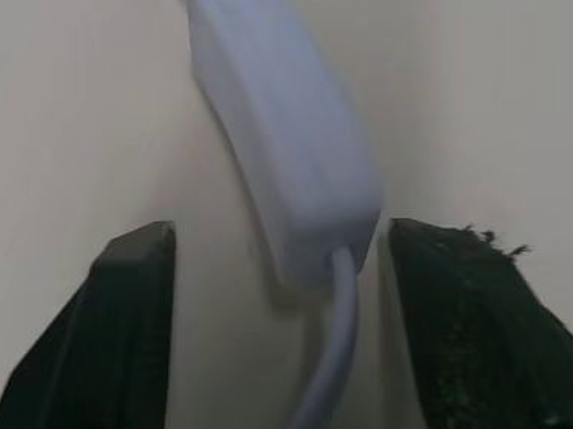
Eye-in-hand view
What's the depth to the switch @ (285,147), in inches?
The camera is 3.5in from the switch @ (285,147).
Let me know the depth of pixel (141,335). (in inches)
That's 2.8in.
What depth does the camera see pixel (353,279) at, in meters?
The depth is 0.094m.
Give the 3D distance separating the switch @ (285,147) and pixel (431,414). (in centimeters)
Roughly 4.2cm in a straight line.
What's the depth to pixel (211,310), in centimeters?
The camera is 10.3cm from pixel (211,310).
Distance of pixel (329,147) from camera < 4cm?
No.
